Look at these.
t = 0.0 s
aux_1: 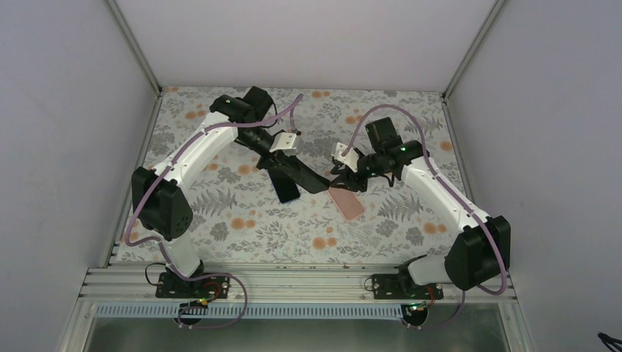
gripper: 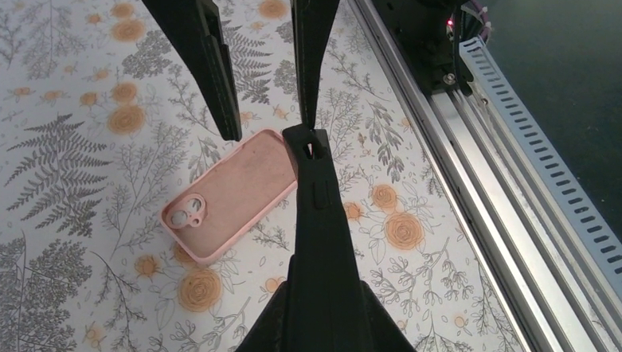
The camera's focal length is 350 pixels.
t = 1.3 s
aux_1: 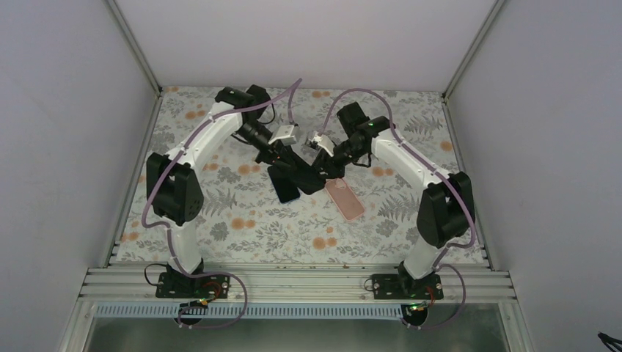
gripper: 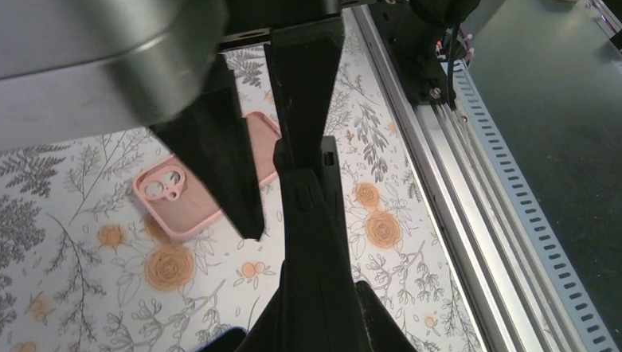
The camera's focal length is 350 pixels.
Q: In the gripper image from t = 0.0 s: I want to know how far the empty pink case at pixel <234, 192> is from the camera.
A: 35.8 cm
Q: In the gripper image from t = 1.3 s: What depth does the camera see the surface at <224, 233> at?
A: 31.6 cm
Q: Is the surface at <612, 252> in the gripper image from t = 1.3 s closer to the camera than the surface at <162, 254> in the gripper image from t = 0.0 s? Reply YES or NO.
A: NO
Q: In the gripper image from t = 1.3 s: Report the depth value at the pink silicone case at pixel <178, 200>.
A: 31.9 cm
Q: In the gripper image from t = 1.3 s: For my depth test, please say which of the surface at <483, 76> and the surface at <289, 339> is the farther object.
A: the surface at <483, 76>
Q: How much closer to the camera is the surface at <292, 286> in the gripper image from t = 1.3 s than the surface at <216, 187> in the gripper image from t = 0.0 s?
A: 28.9 cm
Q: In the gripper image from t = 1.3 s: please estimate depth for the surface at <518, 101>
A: 49.7 cm
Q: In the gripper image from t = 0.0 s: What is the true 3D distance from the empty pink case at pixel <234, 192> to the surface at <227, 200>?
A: 1.1 cm
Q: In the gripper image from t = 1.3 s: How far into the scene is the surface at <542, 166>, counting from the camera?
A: 44.5 cm
